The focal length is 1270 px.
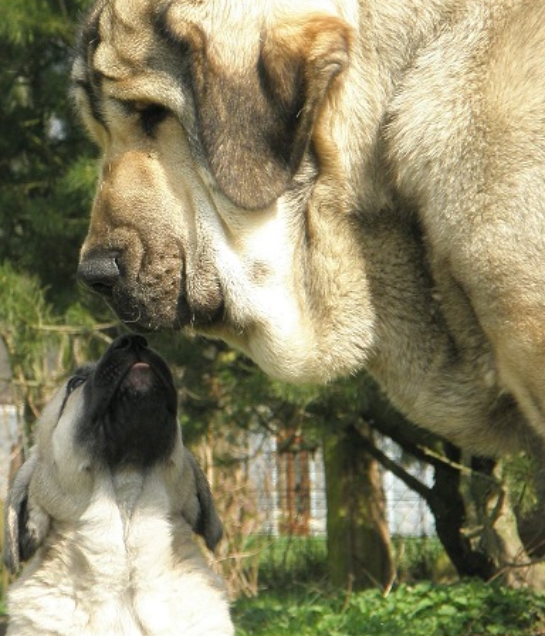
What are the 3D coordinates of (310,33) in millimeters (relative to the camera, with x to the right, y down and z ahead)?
(72, -543, 2424)

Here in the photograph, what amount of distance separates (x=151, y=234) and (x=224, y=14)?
1.60 feet

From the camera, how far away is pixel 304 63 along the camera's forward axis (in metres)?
2.41

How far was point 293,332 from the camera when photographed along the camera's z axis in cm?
276

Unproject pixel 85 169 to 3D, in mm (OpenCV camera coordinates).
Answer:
(-1060, -842, 7201)

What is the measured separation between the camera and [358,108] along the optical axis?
2.53m

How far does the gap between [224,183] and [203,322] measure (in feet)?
1.38

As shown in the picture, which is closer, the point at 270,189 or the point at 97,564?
the point at 270,189

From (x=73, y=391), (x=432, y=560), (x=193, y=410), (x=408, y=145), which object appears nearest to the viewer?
(x=408, y=145)

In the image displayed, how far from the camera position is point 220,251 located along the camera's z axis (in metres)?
2.69

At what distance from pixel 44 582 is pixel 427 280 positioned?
73.2 inches

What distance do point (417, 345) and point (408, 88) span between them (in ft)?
1.71

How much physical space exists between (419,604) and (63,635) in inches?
202

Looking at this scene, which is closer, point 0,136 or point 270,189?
point 270,189

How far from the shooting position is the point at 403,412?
2773 mm

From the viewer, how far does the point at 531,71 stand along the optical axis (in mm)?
2288

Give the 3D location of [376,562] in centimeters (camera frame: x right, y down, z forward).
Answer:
(78, 183, 953)

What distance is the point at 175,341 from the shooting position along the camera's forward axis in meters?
7.89

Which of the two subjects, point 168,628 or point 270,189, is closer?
point 270,189

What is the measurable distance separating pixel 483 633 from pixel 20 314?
3643 millimetres

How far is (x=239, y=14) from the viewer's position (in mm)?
2475

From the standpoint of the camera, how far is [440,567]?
10.0m

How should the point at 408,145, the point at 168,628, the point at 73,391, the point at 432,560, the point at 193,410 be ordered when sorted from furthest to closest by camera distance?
the point at 432,560 > the point at 193,410 > the point at 73,391 > the point at 168,628 > the point at 408,145
